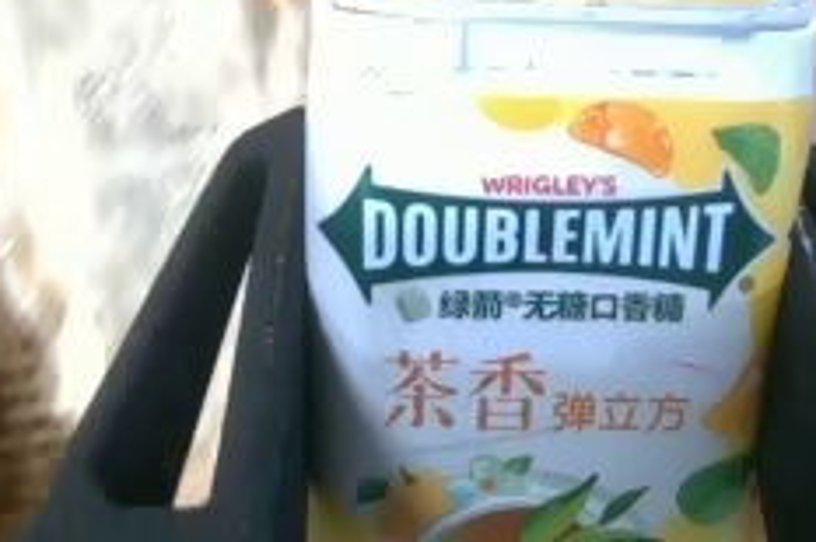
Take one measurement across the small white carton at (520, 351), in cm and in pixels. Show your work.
Real size ≈ 4.3 cm
Edges: (321, 343), (765, 362)
Size in the image = √((765 - 321)² + (362 - 343)²) = 444 px
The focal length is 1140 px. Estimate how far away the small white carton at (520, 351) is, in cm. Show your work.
Distance = focal length × real size / size in the image = 1140 × 4.3 / 444 = 11.0 cm
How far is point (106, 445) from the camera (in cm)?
9.2
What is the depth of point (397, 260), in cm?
10.5
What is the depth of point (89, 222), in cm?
18.0
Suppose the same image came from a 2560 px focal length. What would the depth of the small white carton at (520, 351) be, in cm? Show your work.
Distance = focal length × real size / size in the image = 2560 × 4.3 / 444 = 24.8 cm
